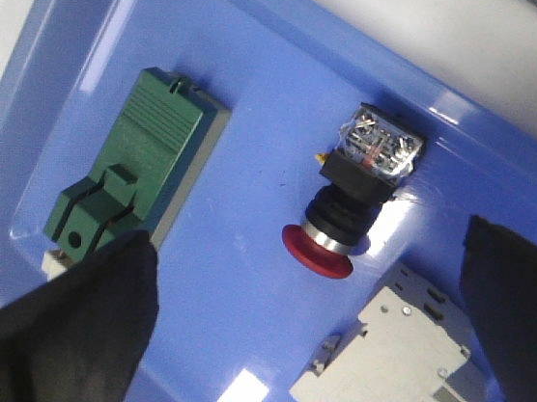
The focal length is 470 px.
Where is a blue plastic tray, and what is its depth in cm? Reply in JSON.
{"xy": [123, 7], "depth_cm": 25.9}
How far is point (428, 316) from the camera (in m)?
0.189
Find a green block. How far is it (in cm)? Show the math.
Pixel: (166, 131)
Endpoints: (101, 149), (182, 203)
Size in pixels = sqrt((182 - 101)^2 + (203 - 149)^2) = 97 px
Actual size ≈ 4.8 cm
Distance from the camera = focal length * actual size / size in pixels = 470 * 4.8 / 97 = 23.3 cm
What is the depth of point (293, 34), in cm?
21.3
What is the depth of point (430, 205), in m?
0.216
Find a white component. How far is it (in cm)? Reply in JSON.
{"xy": [409, 354], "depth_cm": 19.1}
